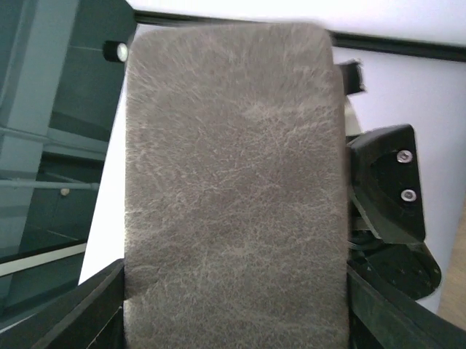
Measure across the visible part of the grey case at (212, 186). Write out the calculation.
Actual size: about 6.2 cm
Endpoints: (126, 186), (345, 186)
Apparent size = 345 - 126 = 219 px
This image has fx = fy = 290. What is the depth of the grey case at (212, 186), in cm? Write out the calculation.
Depth = focal length * actual size / apparent size = 290 * 6.2 / 219 = 8.2 cm
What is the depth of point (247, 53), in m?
0.08
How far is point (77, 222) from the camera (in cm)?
206.1
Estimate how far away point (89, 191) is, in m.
2.08
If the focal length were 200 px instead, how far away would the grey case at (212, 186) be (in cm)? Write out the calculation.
Depth = focal length * actual size / apparent size = 200 * 6.2 / 219 = 5.7 cm
